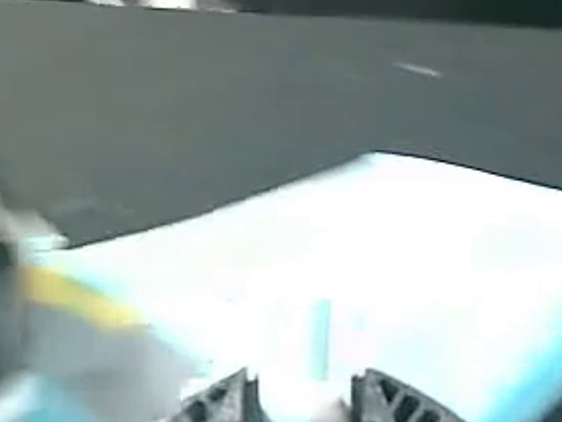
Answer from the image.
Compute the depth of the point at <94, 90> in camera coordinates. Close to 54.7 centimeters.
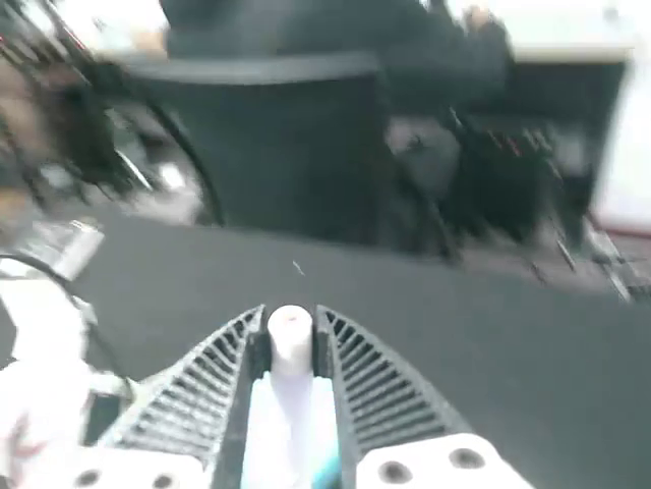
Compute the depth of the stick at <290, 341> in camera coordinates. Close to 12.3 centimeters.
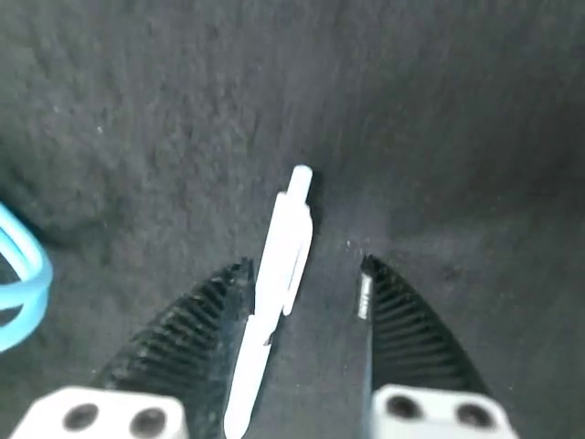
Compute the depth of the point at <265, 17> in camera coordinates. Close to 10.7 centimeters.
